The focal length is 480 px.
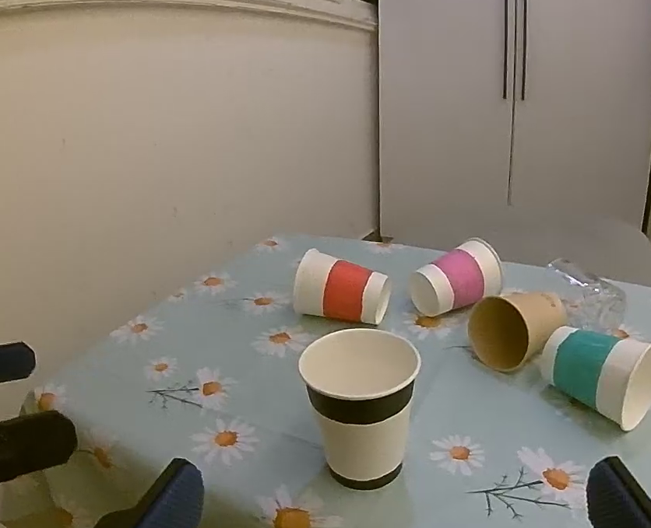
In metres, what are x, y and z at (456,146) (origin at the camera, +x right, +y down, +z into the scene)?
(0.460, -0.435, 1.652)

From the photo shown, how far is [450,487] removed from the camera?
285mm

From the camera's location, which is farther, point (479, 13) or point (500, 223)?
point (479, 13)

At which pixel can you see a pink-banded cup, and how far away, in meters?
(456, 277), 0.492 meters

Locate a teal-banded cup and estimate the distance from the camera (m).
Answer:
(604, 375), 0.307 m

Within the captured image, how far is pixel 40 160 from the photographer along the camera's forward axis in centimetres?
68.9

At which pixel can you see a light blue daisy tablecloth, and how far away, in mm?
(476,517), 258 mm

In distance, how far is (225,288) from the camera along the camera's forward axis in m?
0.627

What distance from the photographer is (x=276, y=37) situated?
1.196 meters

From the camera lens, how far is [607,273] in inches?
27.76

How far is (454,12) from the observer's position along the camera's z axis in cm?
148.5

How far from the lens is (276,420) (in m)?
0.372

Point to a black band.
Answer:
(360,408)

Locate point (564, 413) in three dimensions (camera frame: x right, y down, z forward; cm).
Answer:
(19.4, 11.9, 34.2)

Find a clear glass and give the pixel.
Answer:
[592, 288]

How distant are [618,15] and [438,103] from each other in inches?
28.66

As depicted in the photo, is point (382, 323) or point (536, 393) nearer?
point (536, 393)

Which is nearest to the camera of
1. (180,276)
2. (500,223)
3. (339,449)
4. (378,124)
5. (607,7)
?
(339,449)

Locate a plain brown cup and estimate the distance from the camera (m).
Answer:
(515, 332), 0.401 m

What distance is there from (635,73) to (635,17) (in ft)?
0.666

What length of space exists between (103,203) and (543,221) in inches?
35.12

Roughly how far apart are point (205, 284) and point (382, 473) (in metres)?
0.422

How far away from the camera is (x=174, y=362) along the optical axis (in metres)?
0.464
